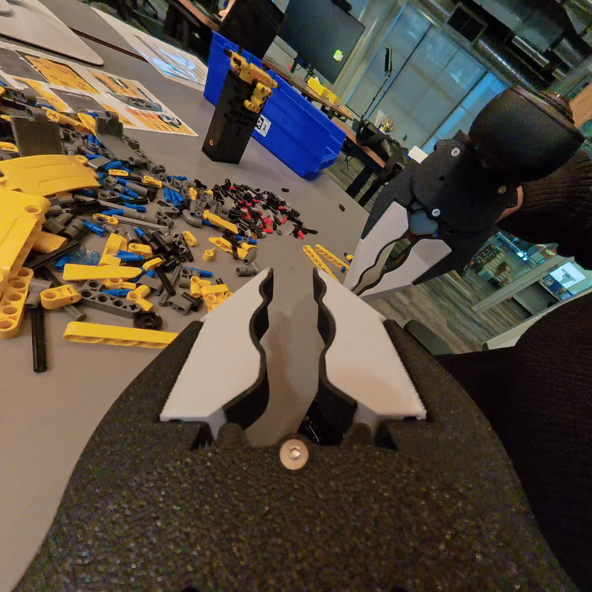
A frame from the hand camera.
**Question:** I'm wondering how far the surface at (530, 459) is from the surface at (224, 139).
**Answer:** 44.7 cm

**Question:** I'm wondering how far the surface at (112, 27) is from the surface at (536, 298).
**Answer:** 557.7 cm

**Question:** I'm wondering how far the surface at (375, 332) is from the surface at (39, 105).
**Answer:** 33.5 cm

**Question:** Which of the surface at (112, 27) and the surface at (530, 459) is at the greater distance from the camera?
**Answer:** The surface at (112, 27)

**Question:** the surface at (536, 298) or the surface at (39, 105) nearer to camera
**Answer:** The surface at (39, 105)

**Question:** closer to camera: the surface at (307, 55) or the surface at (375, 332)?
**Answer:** The surface at (375, 332)

